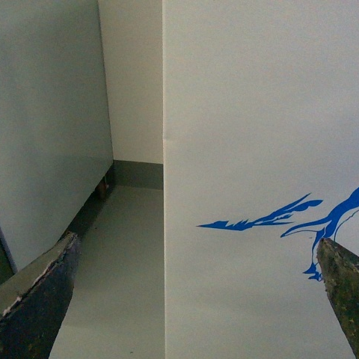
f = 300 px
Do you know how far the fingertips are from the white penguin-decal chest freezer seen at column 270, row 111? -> I estimate 175 mm.
